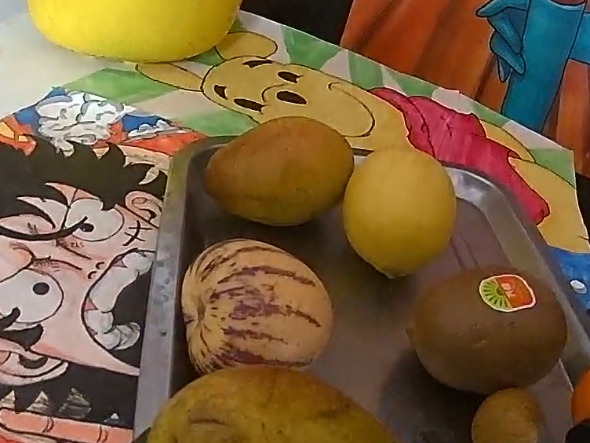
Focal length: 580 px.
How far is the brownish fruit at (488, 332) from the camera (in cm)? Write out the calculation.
Physical span ~ 4.7 cm
Edge pixels: (475, 268), (500, 389)
Span in pixels = sqrt((500 - 475)**2 + (389 - 268)**2) = 124 px
Distance from the camera = focal length * physical span / span in pixels = 580 * 4.7 / 124 = 22.0 cm
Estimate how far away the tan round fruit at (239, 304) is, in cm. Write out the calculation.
Physical span ~ 5.1 cm
Edge pixels: (181, 307), (330, 301)
Span in pixels = sqrt((330 - 181)**2 + (307 - 301)**2) = 149 px
Distance from the camera = focal length * physical span / span in pixels = 580 * 5.1 / 149 = 19.9 cm
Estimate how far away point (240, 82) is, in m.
0.436
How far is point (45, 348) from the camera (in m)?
0.202
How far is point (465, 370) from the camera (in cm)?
21.0
